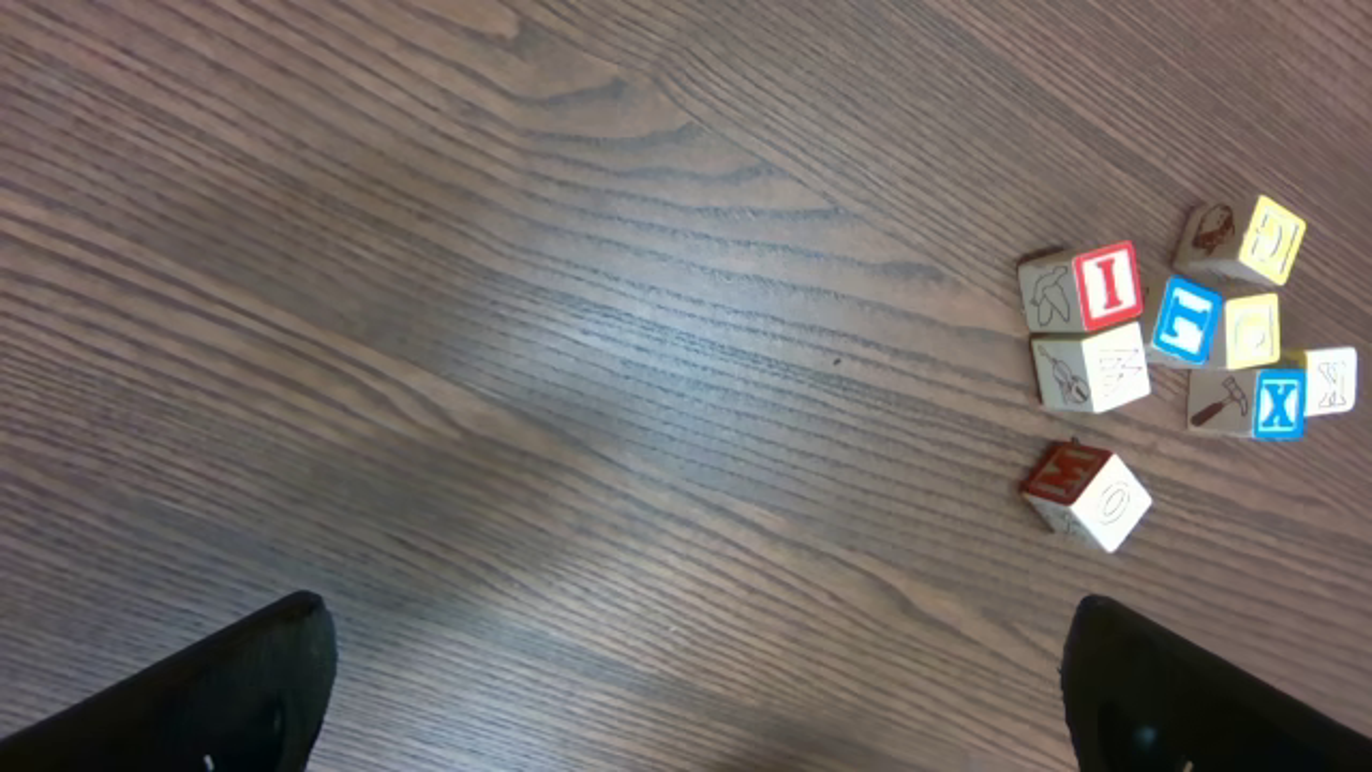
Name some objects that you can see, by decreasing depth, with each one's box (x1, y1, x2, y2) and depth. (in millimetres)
- wooden alphabet block: [1282, 347, 1357, 418]; 308 mm
- wooden alphabet block: [1188, 369, 1306, 440]; 298 mm
- wooden alphabet block: [1203, 294, 1282, 371]; 293 mm
- wooden alphabet block: [1175, 195, 1306, 287]; 291 mm
- wooden alphabet block: [1140, 274, 1224, 369]; 282 mm
- wooden alphabet block: [1020, 442, 1151, 553]; 275 mm
- wooden alphabet block: [1031, 322, 1151, 414]; 273 mm
- wooden alphabet block: [1018, 242, 1143, 332]; 270 mm

